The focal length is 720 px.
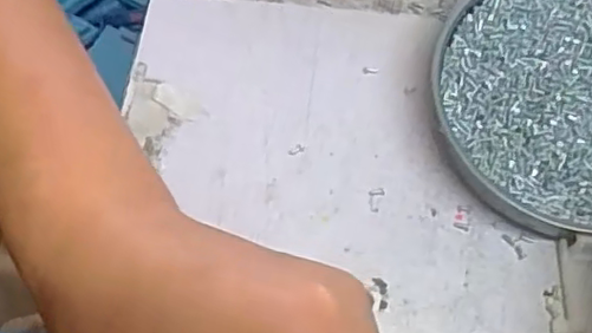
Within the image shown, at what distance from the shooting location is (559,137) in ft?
1.058

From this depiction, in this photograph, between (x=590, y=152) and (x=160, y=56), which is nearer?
(x=590, y=152)

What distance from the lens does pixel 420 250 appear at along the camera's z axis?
0.315 metres

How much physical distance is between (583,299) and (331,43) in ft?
0.553

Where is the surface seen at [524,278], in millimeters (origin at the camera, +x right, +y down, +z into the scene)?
(100, 49, 308)

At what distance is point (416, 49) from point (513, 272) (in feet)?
0.391

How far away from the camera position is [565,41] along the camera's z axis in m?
0.343

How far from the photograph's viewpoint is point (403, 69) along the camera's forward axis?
0.351 meters

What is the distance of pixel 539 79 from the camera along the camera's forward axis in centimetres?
33.8

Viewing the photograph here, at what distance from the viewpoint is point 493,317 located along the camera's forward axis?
30.1cm

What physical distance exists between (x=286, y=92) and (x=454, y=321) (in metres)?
0.131

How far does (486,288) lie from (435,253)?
27 mm

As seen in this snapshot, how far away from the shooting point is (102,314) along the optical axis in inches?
7.48

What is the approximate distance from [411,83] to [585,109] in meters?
0.082

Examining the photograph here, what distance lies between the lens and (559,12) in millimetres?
348

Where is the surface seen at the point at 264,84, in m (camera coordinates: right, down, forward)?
(-0.015, -0.038, 0.347)

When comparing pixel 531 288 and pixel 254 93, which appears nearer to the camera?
pixel 531 288

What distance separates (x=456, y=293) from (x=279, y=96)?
0.403 feet

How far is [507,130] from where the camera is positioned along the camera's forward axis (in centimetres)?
33.0

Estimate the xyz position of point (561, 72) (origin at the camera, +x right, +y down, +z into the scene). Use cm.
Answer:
(12.6, -4.5, 33.8)
